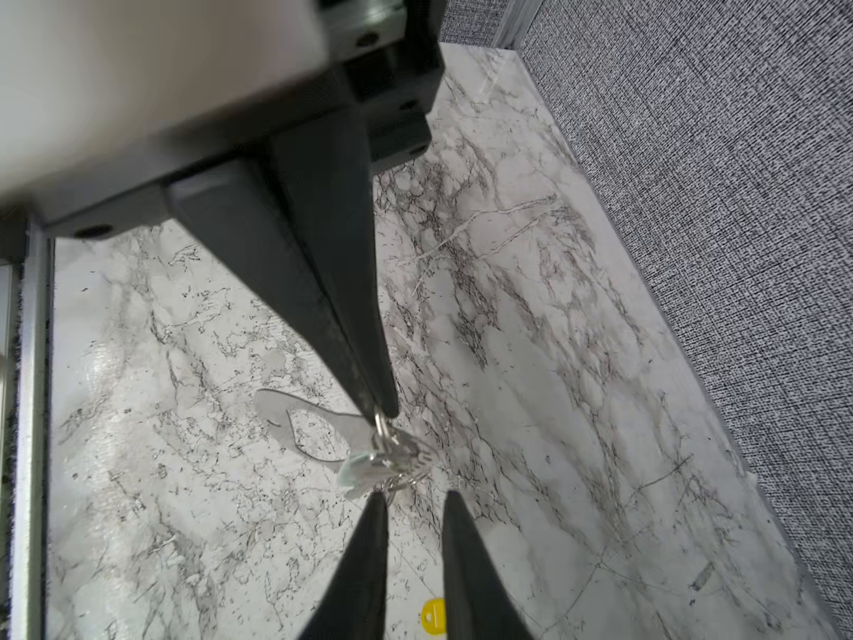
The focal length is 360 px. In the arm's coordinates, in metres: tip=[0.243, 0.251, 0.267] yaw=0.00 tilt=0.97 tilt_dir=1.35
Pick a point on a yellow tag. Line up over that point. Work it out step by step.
Yellow tag: at (433, 615)
Spot straight below the gripper: (323, 505)
Error right in the picture: about 0.099 m
Error up in the picture: about -0.077 m
Picture right, in the arm's axes = (cos(yaw), sin(yaw)) = (cos(0.00), sin(0.00)) = (1.000, 0.000)
Picture up, in the arm's axes = (-sin(yaw), cos(yaw)) = (0.000, 1.000)
Move = error right * picture right + error up * picture up = 0.099 * (1.000, 0.000) + (-0.077) * (0.000, 1.000) = (0.099, -0.077) m
Target = tip + move = (0.243, 0.251) + (0.099, -0.077) = (0.342, 0.174) m
Distance to move = sqrt(0.099^2 + (-0.077)^2) = 0.125 m
Lined up before the move (within 0.02 m)? 0.125 >= 0.02, so no
